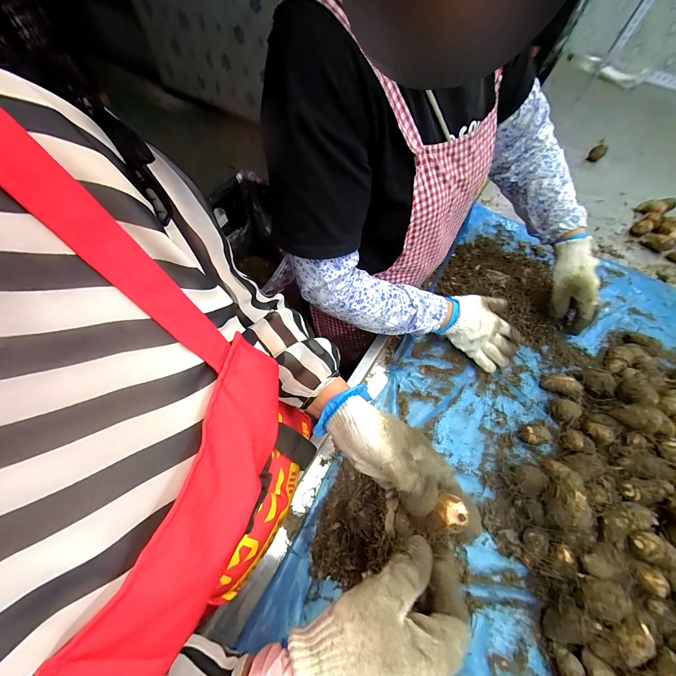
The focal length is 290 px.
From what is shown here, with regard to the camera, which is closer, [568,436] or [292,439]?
[292,439]

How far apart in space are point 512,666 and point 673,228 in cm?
100.2

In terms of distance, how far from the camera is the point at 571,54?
4.083ft

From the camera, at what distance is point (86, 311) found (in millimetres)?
147

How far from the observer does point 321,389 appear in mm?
329

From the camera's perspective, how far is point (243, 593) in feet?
1.26

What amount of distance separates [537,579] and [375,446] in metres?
0.34

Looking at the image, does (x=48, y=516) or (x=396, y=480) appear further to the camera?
(x=396, y=480)

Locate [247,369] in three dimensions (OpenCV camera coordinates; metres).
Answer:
(-0.073, 0.025, 0.233)

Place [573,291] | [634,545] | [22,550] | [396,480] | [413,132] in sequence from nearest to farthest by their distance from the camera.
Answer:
[22,550] → [396,480] → [413,132] → [634,545] → [573,291]

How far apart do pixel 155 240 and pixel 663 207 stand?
1.16 m

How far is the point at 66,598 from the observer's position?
0.435ft

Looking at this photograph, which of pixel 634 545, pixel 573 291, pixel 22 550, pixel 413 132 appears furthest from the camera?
pixel 573 291

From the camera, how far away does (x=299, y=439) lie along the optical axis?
351mm

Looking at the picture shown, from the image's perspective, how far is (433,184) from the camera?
1.234 feet

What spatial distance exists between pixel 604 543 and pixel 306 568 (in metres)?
0.40

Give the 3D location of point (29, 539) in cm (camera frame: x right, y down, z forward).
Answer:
(-13.2, 8.6, 12.4)

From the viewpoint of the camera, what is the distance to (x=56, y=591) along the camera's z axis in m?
0.13

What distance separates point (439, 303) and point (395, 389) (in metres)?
0.17

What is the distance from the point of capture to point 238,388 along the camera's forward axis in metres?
0.22

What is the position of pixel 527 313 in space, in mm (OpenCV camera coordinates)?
(381, -50, 582)

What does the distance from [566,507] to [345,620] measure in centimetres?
34.1

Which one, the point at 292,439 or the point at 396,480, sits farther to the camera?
the point at 292,439
